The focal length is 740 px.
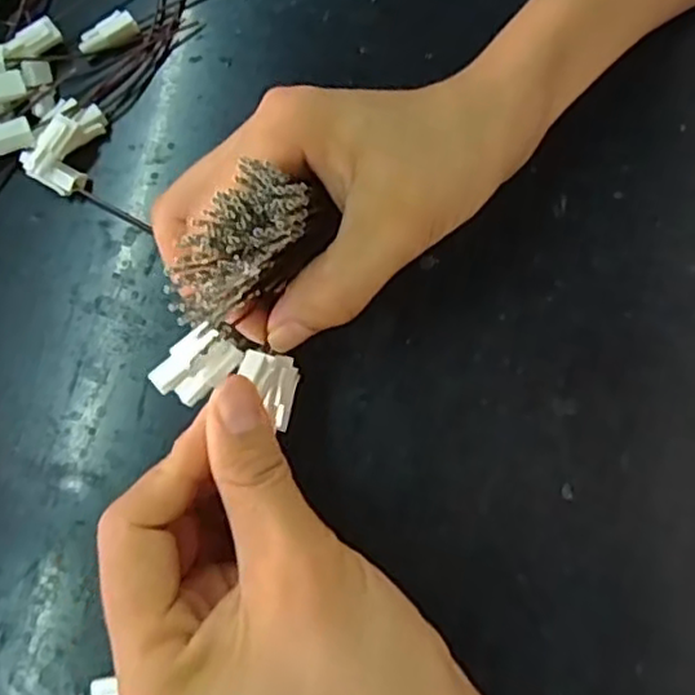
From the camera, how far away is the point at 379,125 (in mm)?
219

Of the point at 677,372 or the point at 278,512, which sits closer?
the point at 278,512

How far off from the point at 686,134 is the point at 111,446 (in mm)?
253

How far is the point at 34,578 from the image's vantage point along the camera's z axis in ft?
0.881

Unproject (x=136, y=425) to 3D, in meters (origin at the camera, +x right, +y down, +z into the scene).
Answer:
(-0.076, 0.026, 0.273)

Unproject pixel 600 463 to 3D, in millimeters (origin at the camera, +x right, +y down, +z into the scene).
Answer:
(89, 38, 278)

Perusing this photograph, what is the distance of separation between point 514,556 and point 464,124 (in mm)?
148

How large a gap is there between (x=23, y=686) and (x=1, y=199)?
0.556 ft

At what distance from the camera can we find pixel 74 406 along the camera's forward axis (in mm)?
275

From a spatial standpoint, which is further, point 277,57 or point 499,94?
point 277,57

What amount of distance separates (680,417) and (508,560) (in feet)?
0.263

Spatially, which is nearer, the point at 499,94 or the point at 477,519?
the point at 499,94

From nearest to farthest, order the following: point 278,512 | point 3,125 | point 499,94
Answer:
point 278,512 < point 499,94 < point 3,125

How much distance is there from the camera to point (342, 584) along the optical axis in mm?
200

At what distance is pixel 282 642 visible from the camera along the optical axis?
193mm

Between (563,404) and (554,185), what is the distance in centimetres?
8.3

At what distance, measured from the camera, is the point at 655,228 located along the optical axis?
28.6 cm

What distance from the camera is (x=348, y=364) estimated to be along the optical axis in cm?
27.5

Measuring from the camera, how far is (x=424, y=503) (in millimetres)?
274

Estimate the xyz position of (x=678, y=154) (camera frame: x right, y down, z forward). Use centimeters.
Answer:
(13.2, -7.8, 29.1)

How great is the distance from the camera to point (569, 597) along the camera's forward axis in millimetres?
274

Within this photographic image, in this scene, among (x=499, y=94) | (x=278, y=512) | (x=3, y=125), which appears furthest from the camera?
(x=3, y=125)
